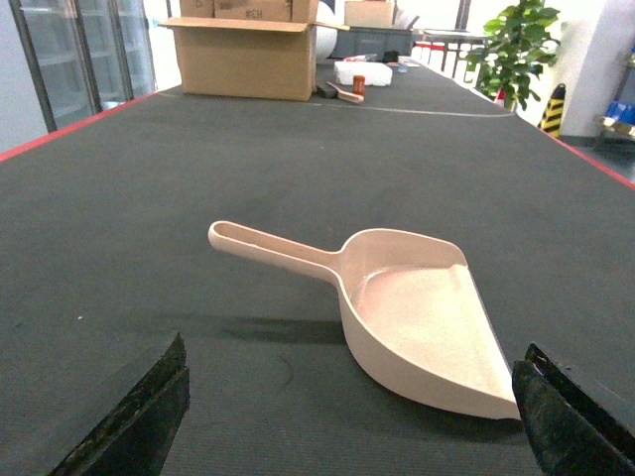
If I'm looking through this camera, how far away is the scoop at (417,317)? 413 mm
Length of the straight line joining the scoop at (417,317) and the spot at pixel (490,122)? 1072 mm
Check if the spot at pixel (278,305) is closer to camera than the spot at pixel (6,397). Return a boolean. false
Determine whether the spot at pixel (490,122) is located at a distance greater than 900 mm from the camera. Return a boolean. true
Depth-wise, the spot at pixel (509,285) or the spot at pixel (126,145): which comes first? the spot at pixel (509,285)
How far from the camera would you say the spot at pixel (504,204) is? 709 mm
